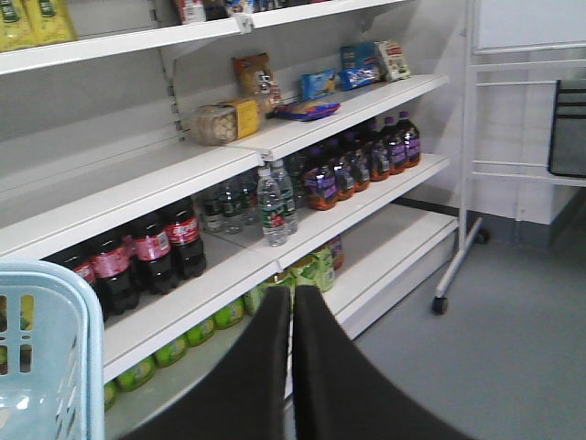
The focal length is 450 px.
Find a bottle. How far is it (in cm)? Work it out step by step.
Position in the image: (269, 192)
Edge pixels: (259, 208), (282, 205)
Apparent size = √((282 - 259)² + (208 - 205)²) = 23 px
Actual size ≈ 5.8 cm
Distance from the camera = focal length × actual size / apparent size = 450 × 5.8 / 23 = 113.5 cm
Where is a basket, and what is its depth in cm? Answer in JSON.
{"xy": [51, 325], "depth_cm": 32.5}
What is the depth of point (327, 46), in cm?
160.5
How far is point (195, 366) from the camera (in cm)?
111.3
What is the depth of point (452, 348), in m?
1.330
